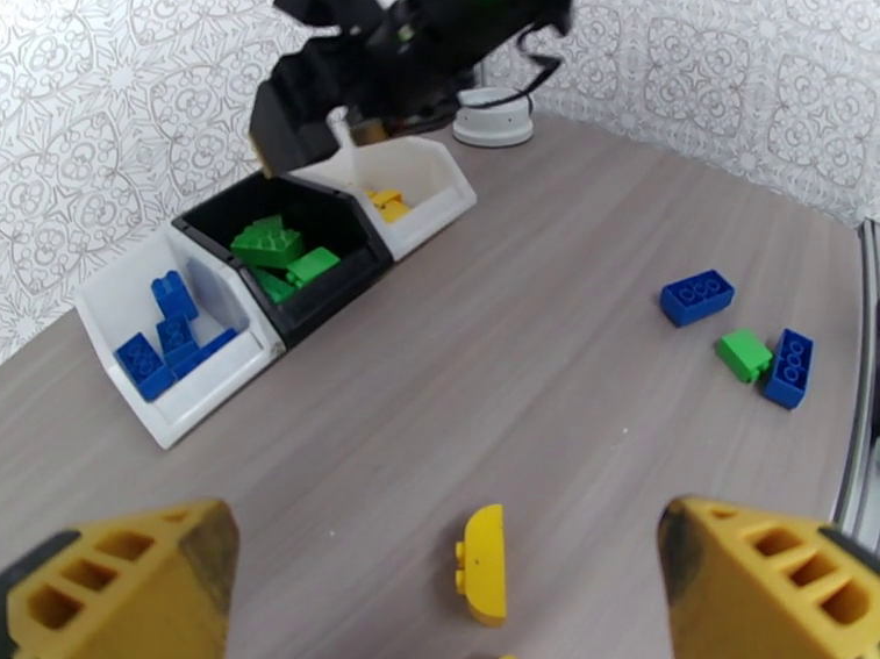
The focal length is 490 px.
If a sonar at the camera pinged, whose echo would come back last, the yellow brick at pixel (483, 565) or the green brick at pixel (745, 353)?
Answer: the green brick
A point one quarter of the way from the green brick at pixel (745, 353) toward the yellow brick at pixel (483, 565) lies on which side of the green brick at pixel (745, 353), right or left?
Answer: left
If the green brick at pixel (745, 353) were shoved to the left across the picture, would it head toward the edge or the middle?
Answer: the middle
